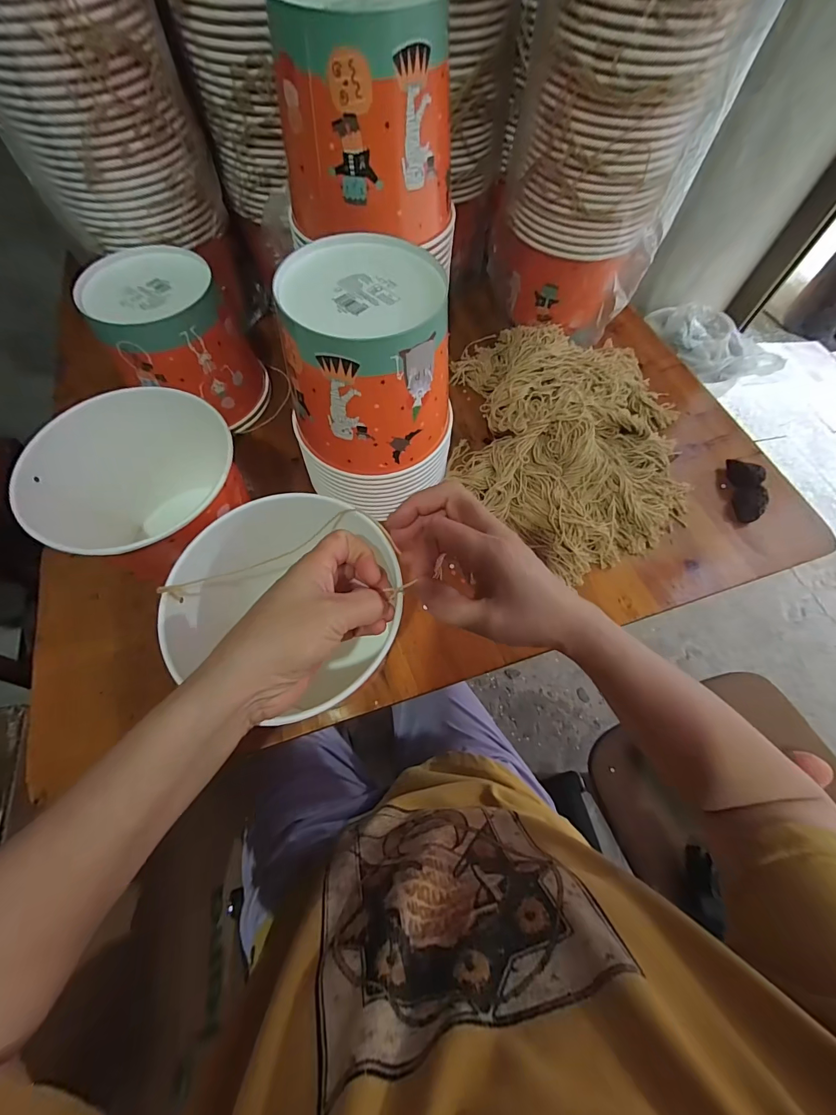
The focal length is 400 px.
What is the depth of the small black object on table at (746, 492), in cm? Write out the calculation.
Edge pixels: (739, 459), (747, 525)
True size: about 7.9 cm
Size in pixels = sqrt((747 - 739)^2 + (525 - 459)^2) = 66 px
Distance from the camera = focal length * true size / size in pixels = 400 * 7.9 / 66 = 47.9 cm
